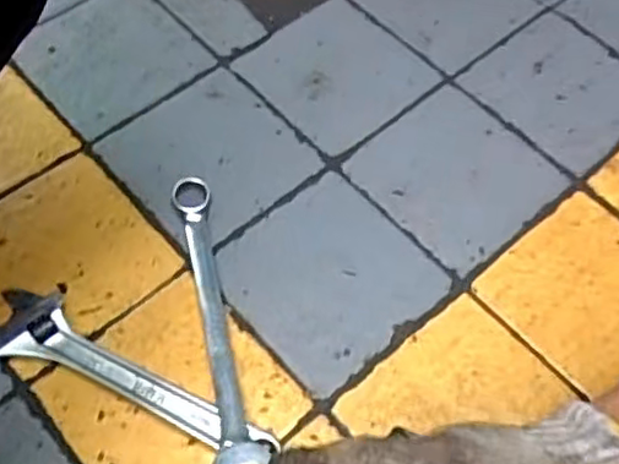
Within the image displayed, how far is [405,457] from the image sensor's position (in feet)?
0.91

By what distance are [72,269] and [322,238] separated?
20.0 cm

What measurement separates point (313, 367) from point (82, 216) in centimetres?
22.6

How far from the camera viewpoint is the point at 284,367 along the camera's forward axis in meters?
0.58

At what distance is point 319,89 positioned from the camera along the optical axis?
72.1cm

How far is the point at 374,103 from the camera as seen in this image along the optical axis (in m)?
0.72

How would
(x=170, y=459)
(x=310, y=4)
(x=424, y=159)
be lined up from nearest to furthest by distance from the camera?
(x=170, y=459)
(x=424, y=159)
(x=310, y=4)

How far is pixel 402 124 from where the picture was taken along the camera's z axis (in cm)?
70.4

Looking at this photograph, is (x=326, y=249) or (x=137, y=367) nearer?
(x=137, y=367)

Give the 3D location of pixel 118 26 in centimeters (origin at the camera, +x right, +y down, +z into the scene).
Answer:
(-18.2, -19.6, 74.0)

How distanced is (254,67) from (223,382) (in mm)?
309

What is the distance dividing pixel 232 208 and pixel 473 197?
20.7 cm

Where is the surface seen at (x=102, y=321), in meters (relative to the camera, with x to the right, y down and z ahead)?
(-0.156, 0.067, 0.595)

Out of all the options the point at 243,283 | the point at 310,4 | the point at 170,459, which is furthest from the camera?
the point at 310,4

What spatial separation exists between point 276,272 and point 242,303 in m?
0.04

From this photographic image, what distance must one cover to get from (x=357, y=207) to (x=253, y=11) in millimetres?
240

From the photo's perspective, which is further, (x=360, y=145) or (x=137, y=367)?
(x=360, y=145)

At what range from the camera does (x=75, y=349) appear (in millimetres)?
571

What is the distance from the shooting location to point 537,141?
707 mm

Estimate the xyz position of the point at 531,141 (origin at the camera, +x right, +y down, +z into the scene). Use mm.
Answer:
(199, -82, 707)

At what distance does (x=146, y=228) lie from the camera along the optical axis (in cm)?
64.0

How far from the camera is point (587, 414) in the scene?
313 millimetres

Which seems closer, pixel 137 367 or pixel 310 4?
pixel 137 367
